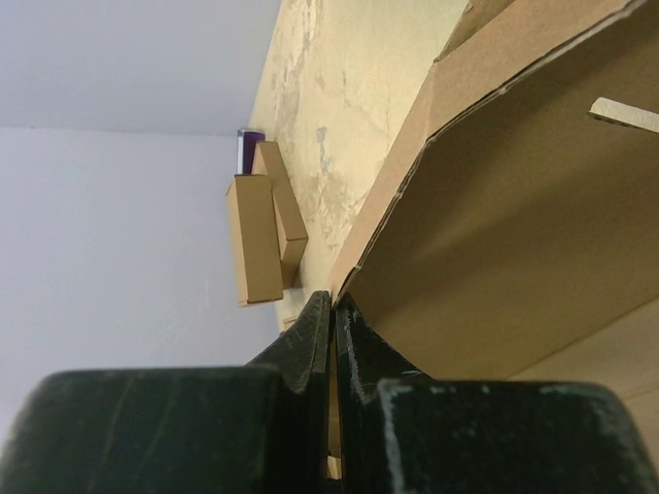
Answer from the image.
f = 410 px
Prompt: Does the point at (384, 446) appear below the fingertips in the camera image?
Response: yes

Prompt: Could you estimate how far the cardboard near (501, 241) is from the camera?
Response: approximately 141 mm

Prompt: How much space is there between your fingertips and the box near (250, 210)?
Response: approximately 438 mm

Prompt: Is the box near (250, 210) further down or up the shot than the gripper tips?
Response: up

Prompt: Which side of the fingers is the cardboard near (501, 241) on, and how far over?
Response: right by 59 mm

